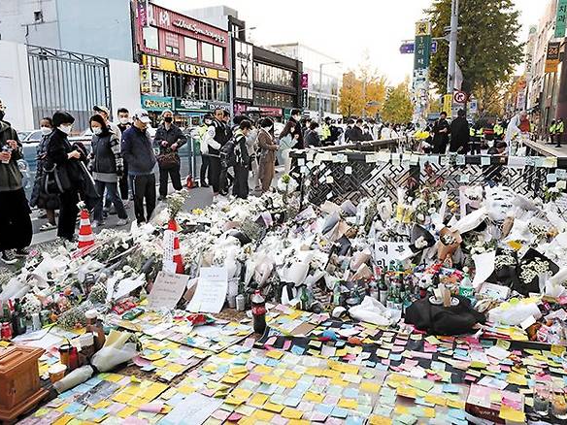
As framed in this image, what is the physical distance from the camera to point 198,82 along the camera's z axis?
122ft

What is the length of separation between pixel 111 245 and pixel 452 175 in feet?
16.6

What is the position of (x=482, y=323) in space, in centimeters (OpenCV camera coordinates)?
(160, 89, 400)

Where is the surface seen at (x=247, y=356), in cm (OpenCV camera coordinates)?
(-27, 106, 361)

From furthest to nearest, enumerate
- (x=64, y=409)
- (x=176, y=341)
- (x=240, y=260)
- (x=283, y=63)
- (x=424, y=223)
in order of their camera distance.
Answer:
1. (x=283, y=63)
2. (x=424, y=223)
3. (x=240, y=260)
4. (x=176, y=341)
5. (x=64, y=409)

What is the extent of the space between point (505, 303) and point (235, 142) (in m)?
6.78

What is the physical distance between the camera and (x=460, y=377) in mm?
3256

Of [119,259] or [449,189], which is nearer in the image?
[119,259]

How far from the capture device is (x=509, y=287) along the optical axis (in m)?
4.55

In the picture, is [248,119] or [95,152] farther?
[248,119]

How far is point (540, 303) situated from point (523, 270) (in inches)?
17.5

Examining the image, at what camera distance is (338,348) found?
371cm

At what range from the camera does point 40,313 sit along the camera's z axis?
4128 mm

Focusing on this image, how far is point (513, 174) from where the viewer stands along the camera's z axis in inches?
283

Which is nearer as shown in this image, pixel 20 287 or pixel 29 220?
pixel 20 287

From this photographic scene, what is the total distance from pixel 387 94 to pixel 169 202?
6348cm

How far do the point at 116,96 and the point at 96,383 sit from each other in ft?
77.1

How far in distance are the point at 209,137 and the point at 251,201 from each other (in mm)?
3726

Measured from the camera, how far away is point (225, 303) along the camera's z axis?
4549mm

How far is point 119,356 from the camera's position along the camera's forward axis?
343cm

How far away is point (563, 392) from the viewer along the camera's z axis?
9.66 feet

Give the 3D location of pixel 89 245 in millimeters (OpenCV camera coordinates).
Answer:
(-2144, 370, 5420)

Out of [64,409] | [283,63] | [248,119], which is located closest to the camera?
[64,409]
